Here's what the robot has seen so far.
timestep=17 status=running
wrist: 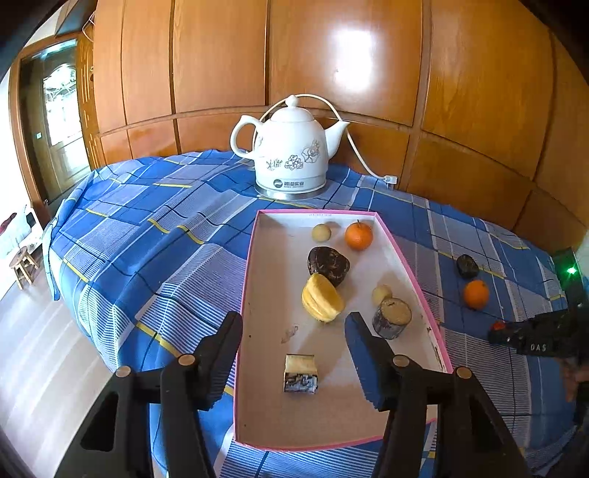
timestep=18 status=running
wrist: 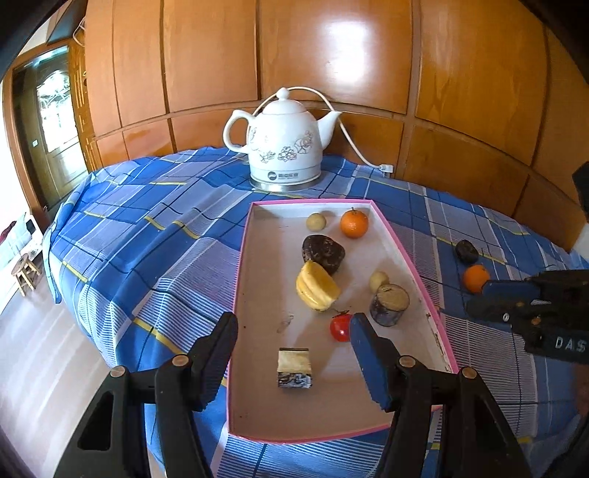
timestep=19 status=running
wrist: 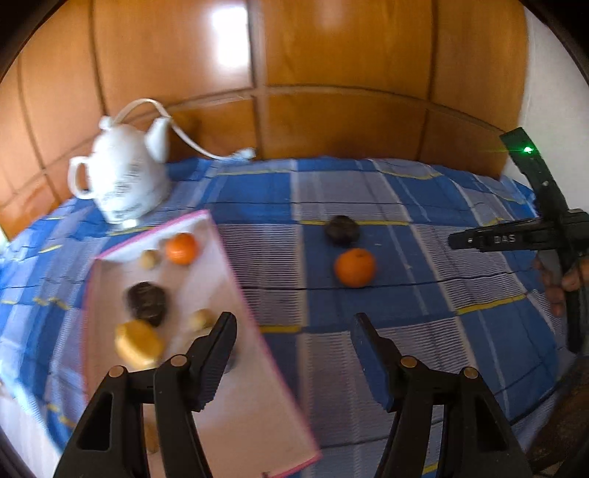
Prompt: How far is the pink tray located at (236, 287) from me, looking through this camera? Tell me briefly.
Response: About 20 centimetres from the camera.

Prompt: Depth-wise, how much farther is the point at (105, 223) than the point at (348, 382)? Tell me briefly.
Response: Roughly 17 centimetres.

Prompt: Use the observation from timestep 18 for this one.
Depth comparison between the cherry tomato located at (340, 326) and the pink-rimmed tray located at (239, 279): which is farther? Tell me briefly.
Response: Probably the pink-rimmed tray.

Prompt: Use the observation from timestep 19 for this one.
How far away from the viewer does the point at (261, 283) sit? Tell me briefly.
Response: Roughly 24 centimetres.

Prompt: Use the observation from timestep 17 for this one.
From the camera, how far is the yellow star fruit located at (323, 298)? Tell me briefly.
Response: It's 21 centimetres away.

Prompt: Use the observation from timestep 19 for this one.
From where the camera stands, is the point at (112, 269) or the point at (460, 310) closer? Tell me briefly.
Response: The nearer one is the point at (460, 310).

